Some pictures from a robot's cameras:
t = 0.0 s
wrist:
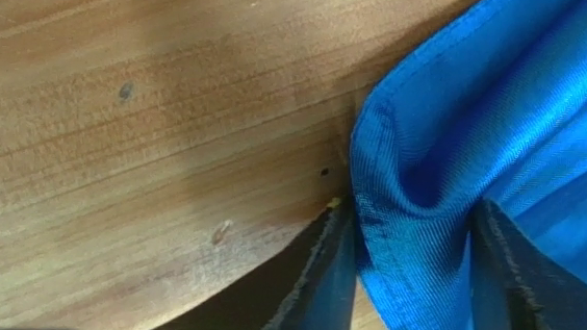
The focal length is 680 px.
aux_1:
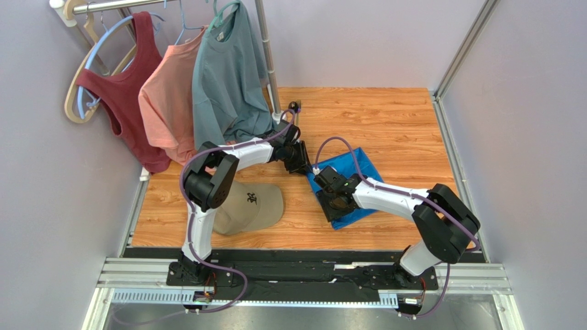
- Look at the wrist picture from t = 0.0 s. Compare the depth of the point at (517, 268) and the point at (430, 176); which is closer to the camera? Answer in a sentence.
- Depth-wise, of the point at (517, 268) and the point at (430, 176), the nearer is the point at (517, 268).
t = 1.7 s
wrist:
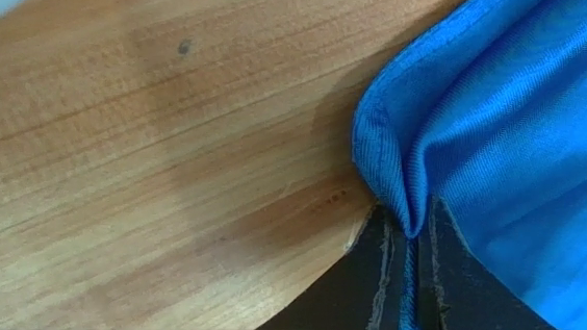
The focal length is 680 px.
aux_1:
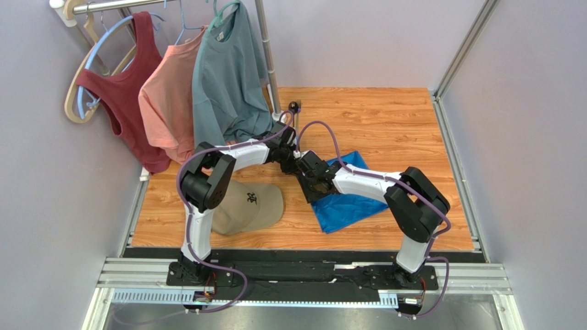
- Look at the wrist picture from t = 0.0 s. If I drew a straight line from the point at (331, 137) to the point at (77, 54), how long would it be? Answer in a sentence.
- The point at (331, 137) and the point at (77, 54) sit about 53 mm from each other.
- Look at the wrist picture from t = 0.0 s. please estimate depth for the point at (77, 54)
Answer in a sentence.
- The point at (77, 54) sits 108 mm from the camera.
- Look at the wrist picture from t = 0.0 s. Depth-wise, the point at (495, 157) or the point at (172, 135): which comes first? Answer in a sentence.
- From the camera's viewpoint, the closer of the point at (495, 157) and the point at (172, 135) is the point at (172, 135).
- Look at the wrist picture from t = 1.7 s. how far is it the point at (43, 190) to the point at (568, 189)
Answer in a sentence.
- As the crow flies, the point at (43, 190) to the point at (568, 189) is 134 mm.
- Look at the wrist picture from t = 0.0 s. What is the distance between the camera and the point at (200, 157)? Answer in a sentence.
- From the lens, the point at (200, 157) is about 128 mm away.
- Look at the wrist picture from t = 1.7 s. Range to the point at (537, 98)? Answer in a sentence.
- Measured from the camera, the point at (537, 98) is 154 mm away.
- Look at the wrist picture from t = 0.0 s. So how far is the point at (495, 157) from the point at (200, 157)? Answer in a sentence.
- The distance separating the point at (495, 157) and the point at (200, 157) is roughly 63 mm.
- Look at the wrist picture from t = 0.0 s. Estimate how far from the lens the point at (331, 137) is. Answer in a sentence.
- From the lens, the point at (331, 137) is about 140 mm away.
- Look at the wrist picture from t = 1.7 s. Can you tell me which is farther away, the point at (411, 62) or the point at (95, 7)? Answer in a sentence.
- Measured from the camera, the farther of the point at (411, 62) and the point at (95, 7) is the point at (411, 62).
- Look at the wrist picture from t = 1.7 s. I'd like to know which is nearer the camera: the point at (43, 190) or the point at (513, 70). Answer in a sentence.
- Looking at the point at (43, 190) and the point at (513, 70), what sits nearer the lens is the point at (43, 190).
